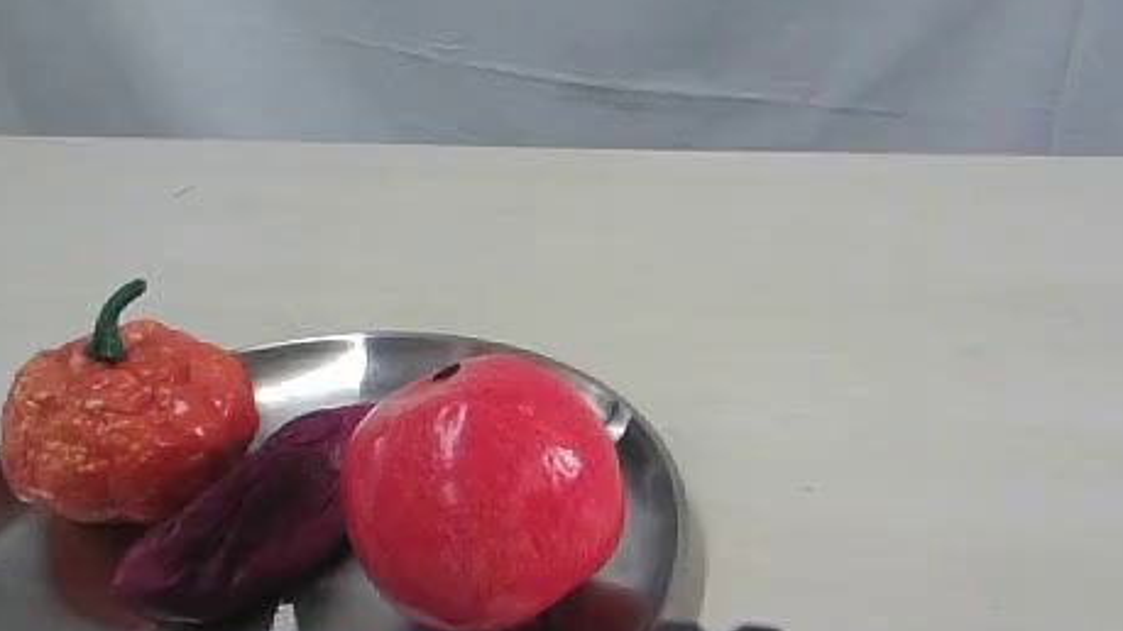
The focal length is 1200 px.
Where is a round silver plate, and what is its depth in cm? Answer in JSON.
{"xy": [656, 536], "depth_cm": 40.1}
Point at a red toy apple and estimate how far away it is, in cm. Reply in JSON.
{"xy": [485, 492], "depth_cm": 32.0}
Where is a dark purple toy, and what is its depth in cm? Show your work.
Pixel: (240, 519)
Endpoints: (226, 475), (307, 579)
Size in the image = sqrt((307 - 226)^2 + (579 - 475)^2) = 132 px
Actual size: about 4.2 cm
Distance from the camera = focal length * actual size / size in the image = 1200 * 4.2 / 132 = 38.2 cm
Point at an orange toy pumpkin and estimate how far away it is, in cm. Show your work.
Pixel: (126, 419)
Endpoints: (29, 500), (212, 342)
Size in the image = sqrt((212 - 29)^2 + (500 - 342)^2) = 242 px
Actual size: about 7.9 cm
Distance from the camera = focal length * actual size / size in the image = 1200 * 7.9 / 242 = 39.2 cm
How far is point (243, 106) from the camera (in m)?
0.978
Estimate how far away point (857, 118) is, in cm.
97.7
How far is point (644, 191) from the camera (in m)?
0.638
